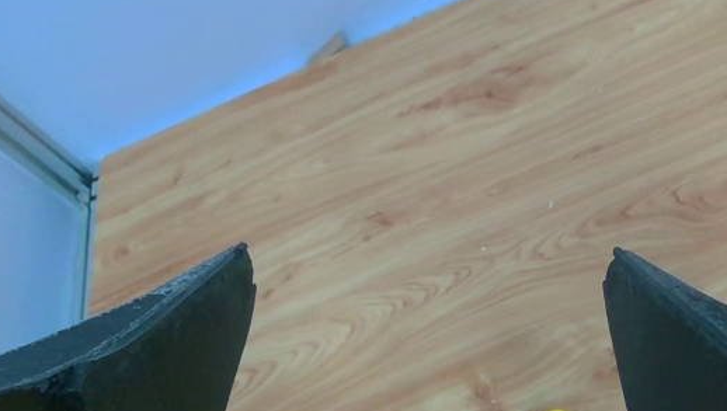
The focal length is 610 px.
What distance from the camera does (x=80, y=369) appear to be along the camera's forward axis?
0.082 meters

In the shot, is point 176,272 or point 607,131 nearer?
point 607,131

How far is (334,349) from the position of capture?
0.476 m

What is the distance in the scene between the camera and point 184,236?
60.8 cm

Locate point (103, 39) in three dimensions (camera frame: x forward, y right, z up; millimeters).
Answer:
(638, -260, 167)

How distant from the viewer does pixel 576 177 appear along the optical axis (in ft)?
1.568

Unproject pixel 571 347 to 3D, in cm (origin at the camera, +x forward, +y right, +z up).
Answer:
(40.5, 14.3, -9.7)

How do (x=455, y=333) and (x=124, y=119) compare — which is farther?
(x=124, y=119)

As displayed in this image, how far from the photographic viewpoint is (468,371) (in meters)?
0.424

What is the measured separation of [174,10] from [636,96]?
1.492 ft

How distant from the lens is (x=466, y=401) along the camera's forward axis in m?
0.413

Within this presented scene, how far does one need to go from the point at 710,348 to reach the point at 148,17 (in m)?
0.639

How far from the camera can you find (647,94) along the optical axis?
1.626ft

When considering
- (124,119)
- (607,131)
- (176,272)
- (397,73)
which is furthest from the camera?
(124,119)

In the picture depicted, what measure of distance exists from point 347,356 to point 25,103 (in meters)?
0.456

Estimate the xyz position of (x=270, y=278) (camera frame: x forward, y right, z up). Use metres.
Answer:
(0.538, -0.079, -0.063)

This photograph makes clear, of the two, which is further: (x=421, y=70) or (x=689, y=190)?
(x=421, y=70)

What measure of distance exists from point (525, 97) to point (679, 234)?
0.193 meters

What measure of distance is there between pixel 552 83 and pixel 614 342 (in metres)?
0.448

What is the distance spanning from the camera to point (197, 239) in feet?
1.963

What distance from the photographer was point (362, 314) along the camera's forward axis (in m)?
0.483

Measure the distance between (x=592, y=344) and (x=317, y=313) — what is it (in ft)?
0.709

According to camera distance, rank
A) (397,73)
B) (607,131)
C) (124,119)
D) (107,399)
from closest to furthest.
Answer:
1. (107,399)
2. (607,131)
3. (397,73)
4. (124,119)
